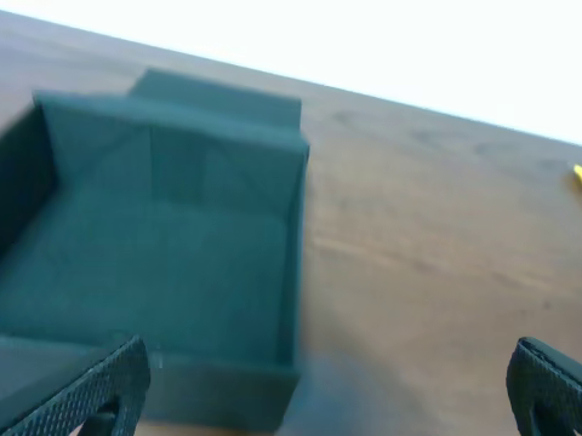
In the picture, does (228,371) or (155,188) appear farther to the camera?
(155,188)

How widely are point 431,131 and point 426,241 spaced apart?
0.237 meters

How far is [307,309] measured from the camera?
0.297m

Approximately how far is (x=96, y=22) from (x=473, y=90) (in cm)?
57.1

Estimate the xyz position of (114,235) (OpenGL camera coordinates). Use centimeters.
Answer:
(-13.5, -1.4, -31.5)

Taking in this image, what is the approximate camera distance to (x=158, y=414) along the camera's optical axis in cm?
21.7

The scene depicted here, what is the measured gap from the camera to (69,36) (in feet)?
1.808

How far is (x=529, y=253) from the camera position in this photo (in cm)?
38.9

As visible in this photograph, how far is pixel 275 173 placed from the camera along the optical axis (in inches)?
12.70

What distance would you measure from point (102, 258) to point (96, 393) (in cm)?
24.0

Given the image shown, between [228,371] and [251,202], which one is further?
[251,202]

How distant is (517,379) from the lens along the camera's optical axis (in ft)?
0.286

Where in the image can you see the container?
(287, 230)

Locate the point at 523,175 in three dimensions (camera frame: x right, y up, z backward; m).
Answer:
(0.315, 0.058, -0.507)

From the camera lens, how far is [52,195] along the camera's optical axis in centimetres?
33.3

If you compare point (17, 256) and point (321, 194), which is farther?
point (321, 194)

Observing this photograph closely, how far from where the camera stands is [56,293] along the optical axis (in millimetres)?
272

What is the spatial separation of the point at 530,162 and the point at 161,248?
507 mm
